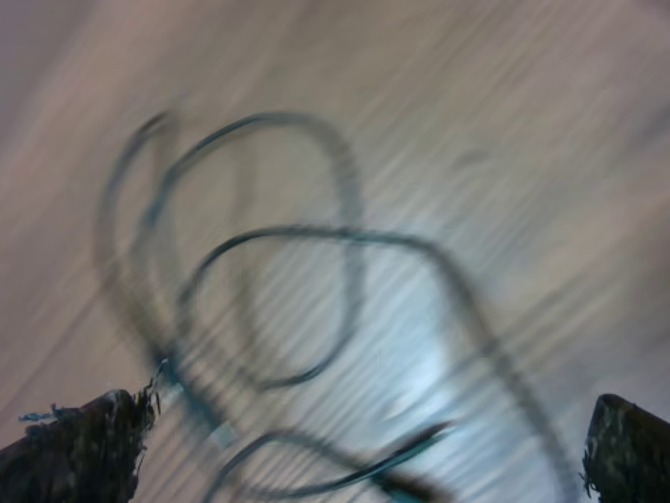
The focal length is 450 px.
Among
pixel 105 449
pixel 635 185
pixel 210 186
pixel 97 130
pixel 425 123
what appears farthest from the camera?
pixel 97 130

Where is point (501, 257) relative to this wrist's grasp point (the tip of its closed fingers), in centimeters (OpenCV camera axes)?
(8.1, -3.1, 13.9)

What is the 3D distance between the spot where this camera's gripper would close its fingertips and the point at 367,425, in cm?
17.6

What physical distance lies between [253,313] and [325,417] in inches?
3.06

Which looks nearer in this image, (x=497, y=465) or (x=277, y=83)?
(x=497, y=465)

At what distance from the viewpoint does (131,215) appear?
335 mm

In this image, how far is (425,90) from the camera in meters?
0.26

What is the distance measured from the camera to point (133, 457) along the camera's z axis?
9.3cm

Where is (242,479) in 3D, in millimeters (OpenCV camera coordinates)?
(-57, 142, 287)

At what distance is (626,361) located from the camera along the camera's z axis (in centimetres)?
20.9

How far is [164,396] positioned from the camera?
1.032ft

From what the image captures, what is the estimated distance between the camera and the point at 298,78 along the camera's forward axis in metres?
0.29

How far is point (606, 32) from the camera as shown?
0.22 metres

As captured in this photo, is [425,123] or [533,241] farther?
[425,123]

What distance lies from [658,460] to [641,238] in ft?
0.57

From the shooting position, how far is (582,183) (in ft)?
0.72

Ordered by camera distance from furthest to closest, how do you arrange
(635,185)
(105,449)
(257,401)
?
(257,401) → (635,185) → (105,449)

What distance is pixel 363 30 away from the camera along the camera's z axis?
0.897 feet

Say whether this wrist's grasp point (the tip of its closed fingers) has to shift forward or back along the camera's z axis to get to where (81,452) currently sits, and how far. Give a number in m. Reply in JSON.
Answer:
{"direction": "back", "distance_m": 0.018}

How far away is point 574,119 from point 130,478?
23.9cm

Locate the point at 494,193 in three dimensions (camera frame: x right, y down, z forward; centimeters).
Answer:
(8.6, -3.1, 23.7)

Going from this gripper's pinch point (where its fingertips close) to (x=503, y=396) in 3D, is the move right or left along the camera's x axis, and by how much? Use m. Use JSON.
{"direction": "right", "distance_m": 0.080}

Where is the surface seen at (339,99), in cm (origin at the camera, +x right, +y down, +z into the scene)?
(0.3, -9.2, 27.7)

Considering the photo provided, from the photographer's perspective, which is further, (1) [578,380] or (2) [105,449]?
(1) [578,380]

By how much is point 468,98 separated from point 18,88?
1.185 ft

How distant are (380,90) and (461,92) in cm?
4.8
